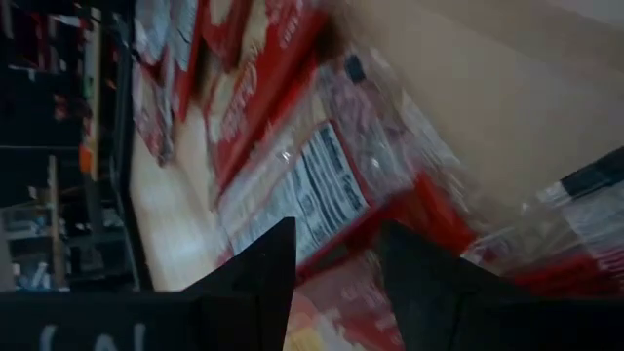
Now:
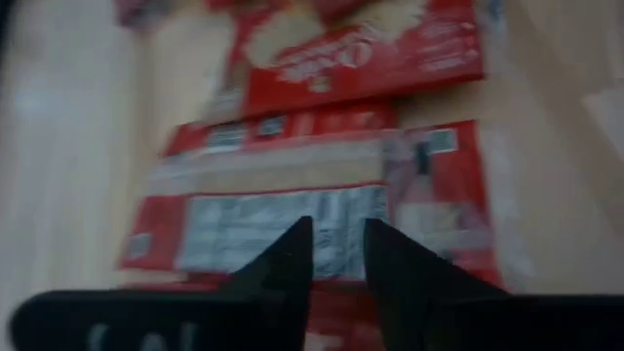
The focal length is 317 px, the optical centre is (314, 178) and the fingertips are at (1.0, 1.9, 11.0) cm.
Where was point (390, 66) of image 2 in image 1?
[270, 68]
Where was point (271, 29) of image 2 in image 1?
[216, 106]
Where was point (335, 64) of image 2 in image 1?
[246, 100]
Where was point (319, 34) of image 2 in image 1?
[234, 84]
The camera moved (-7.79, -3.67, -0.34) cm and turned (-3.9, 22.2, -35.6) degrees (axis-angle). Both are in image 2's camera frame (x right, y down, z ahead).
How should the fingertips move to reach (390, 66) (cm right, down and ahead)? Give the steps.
Match in image 1: (270, 68)
Lens distortion: small
Without the rotation = (270, 68) rotated by (3.9, -22.2, 35.6) degrees = (230, -12)
Parallax in x = 230 - 390 = -160 px
Pixels from centre = 230 - 314 = -84 px
Depth = (focal length × move right - pixels from centre × move ahead) / parallax = (317 × (-7.79) - (-84) × (-0.34)) / (-160) = (-2469.43 - 28.56) / (-160) = -2497.99 / (-160) = 15.6 cm
Right of the camera = (x - centre x) × depth / focal length = (390 - 314) × 15.6 / 317 = 3.7 cm
Down from the camera = (y - centre y) × depth / focal length = (66 - 178) × 15.6 / 317 = -5.5 cm
Offset = (right, down, depth) - fingertips = (3.7, -5.5, 15.6) - (1.0, 1.9, 11.0) = (2.7, -7.4, 4.6) cm
Between the fingers? no
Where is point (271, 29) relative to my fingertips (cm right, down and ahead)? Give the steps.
Match in image 1: (216, 106)
Lens distortion: small
Without the rotation = (216, 106) rotated by (3.9, -22.2, 35.6) degrees = (148, -27)
Parallax in x = 148 - 271 = -123 px
Pixels from centre = 148 - 314 = -166 px
Depth = (focal length × move right - pixels from centre × move ahead) / parallax = (317 × (-7.79) - (-166) × (-0.34)) / (-123) = (-2469.43 - 56.44) / (-123) = -2525.87 / (-123) = 20.5 cm
Right of the camera = (x - centre x) × depth / focal length = (271 - 314) × 20.5 / 317 = -2.8 cm
Down from the camera = (y - centre y) × depth / focal length = (29 - 178) × 20.5 / 317 = -9.6 cm
Offset = (right, down, depth) - fingertips = (-2.8, -9.6, 20.5) - (1.0, 1.9, 11.0) = (-3.8, -11.5, 9.5) cm
Between the fingers? no
